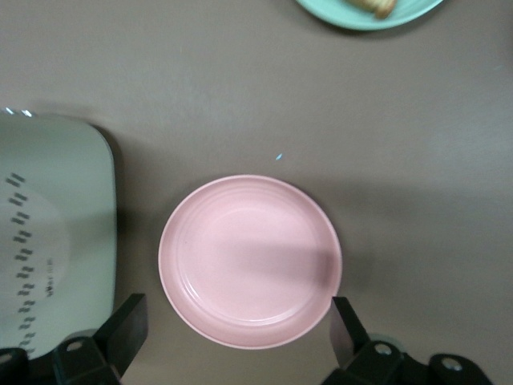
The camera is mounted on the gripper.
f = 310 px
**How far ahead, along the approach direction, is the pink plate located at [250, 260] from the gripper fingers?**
Something like 0.19 meters.

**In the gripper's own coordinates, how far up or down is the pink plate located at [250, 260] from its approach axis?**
Move the gripper 0.03 meters down.

